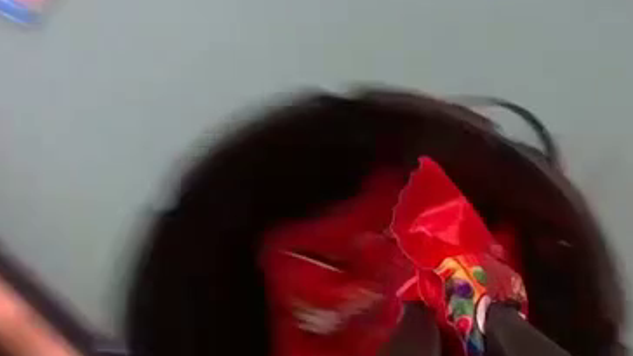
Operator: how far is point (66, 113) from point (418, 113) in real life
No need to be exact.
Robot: 0.26 meters.
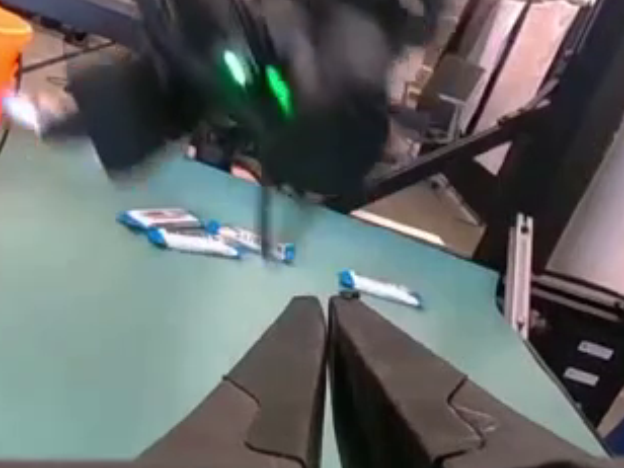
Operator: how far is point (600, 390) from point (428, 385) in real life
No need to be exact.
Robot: 0.89 meters.
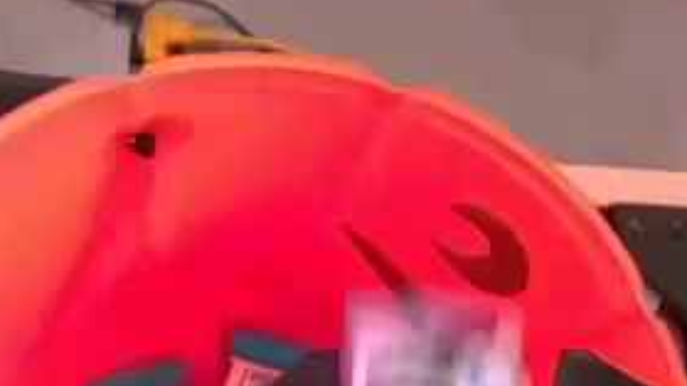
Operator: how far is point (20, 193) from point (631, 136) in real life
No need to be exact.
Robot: 1.42 meters.
